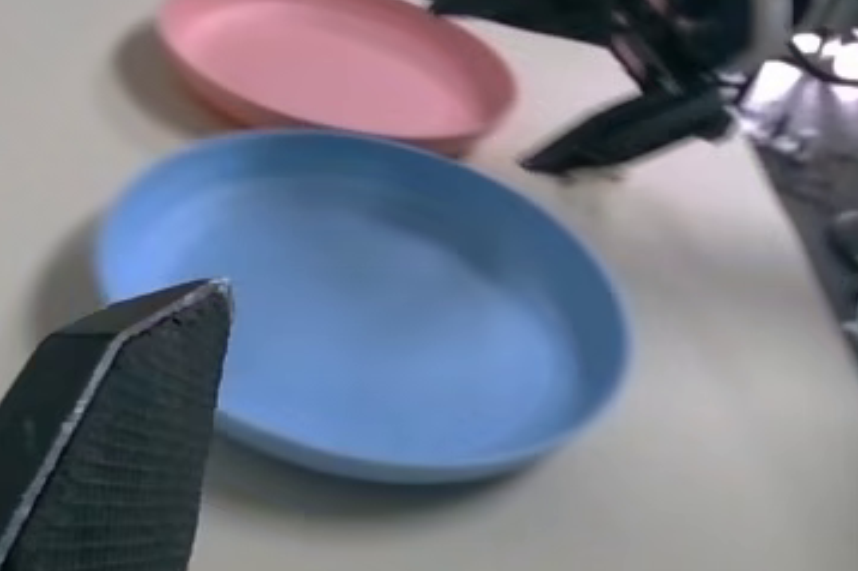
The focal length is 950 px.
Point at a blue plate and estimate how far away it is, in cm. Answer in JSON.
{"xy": [427, 337], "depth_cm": 34.4}
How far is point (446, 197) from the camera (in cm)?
41.1
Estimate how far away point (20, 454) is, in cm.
6.4
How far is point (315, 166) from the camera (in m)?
0.402
